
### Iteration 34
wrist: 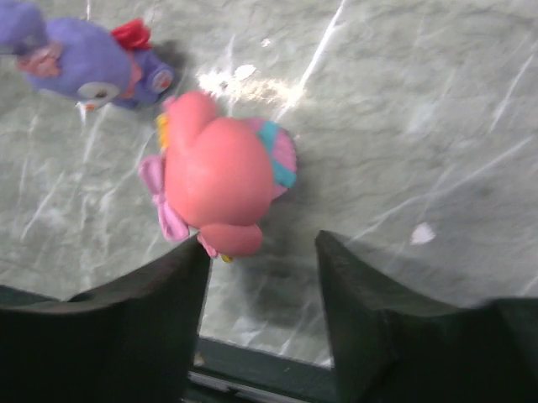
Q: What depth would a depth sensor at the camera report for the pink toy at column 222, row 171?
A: 10.4 cm

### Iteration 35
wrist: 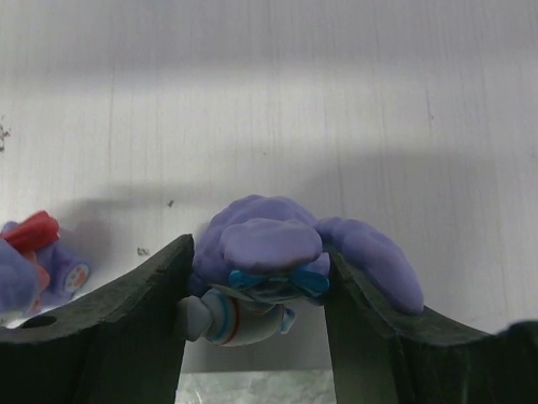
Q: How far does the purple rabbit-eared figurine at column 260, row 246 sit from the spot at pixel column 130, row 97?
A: 9.5 cm
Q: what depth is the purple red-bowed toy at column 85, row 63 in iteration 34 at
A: 11.2 cm
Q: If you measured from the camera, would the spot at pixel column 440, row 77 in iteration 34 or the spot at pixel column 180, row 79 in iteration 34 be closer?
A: the spot at pixel column 440, row 77 in iteration 34

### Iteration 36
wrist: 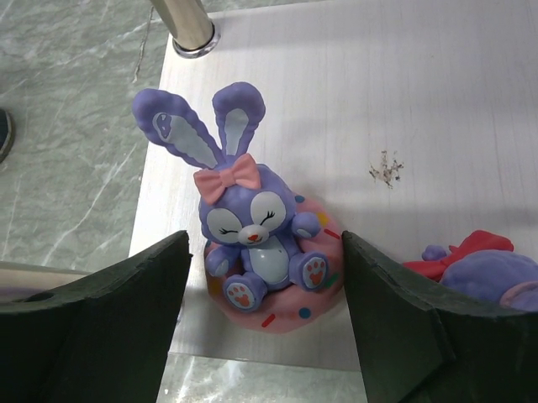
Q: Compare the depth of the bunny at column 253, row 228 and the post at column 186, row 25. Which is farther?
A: the post
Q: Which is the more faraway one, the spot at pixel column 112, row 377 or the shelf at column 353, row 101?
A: the shelf at column 353, row 101
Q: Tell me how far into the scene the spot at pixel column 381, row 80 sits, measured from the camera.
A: 17.3 cm
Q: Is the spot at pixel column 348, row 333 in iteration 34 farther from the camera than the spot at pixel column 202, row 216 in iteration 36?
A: nope
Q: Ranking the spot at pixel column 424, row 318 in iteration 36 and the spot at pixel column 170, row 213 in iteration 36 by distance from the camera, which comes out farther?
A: the spot at pixel column 170, row 213 in iteration 36
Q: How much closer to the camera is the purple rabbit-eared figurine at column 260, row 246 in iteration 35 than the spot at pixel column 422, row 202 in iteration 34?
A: 3.1 cm
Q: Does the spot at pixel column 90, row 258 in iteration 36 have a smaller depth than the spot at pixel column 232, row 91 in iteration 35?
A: nope
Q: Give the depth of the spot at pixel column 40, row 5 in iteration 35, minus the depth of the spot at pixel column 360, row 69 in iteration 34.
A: 3.7 cm
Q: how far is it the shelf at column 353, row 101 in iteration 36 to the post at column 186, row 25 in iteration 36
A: 10.1 cm
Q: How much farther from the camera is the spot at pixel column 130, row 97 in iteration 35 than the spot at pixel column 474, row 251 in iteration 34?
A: 2.9 cm
